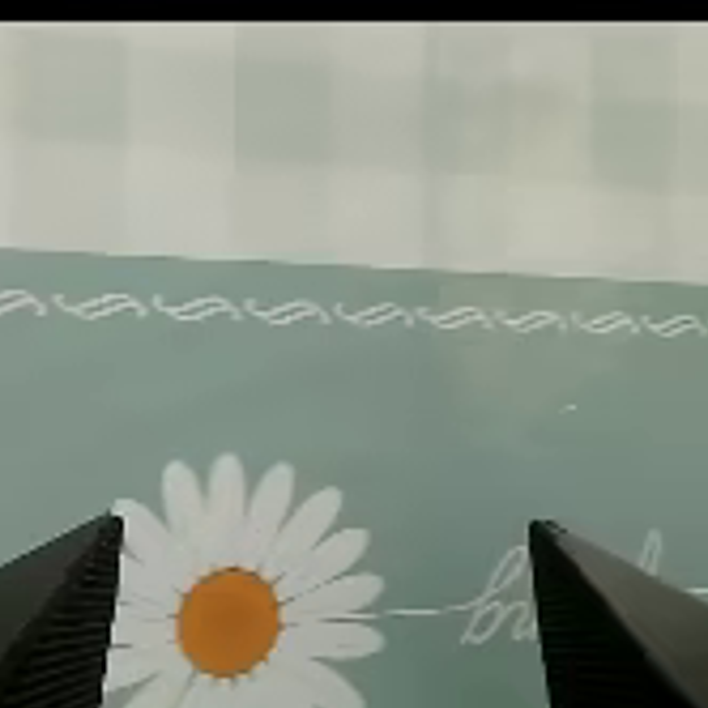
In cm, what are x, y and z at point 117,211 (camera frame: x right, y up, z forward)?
(-8.5, 5.1, 36.9)

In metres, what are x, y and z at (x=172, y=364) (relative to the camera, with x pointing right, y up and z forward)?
(-0.065, -0.004, 0.370)

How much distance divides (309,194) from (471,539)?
5.86 inches

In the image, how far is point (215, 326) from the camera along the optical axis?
377mm

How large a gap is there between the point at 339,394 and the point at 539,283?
0.327 ft

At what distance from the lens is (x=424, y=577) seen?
0.394m

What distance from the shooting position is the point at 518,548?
1.343ft

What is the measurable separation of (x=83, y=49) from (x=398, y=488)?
199 millimetres

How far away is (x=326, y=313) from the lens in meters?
0.392

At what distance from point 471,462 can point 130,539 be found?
137mm

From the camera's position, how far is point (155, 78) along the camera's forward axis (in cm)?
37.9

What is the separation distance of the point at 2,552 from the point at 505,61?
0.903 ft

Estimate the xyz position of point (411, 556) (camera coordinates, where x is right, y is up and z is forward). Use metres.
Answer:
(0.022, -0.078, 0.394)

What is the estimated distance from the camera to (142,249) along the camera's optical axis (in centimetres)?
37.1

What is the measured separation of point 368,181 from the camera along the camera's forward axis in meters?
0.404

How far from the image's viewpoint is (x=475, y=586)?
1.316 ft

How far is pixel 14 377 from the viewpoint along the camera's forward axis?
0.351 meters

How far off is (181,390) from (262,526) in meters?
0.058
